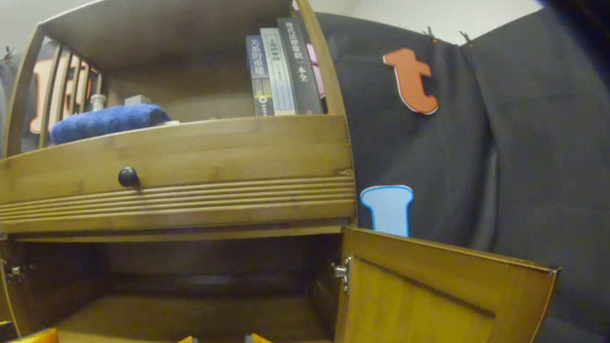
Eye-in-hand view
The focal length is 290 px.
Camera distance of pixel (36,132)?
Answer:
About 535mm from the camera.
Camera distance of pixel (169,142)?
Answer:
About 292mm from the camera.
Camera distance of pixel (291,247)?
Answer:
About 657mm from the camera.
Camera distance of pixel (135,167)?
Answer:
About 281mm from the camera.
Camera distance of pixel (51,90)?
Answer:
About 398mm from the camera.
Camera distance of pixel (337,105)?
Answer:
About 364mm from the camera.
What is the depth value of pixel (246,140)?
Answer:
The camera is 307mm from pixel (246,140).
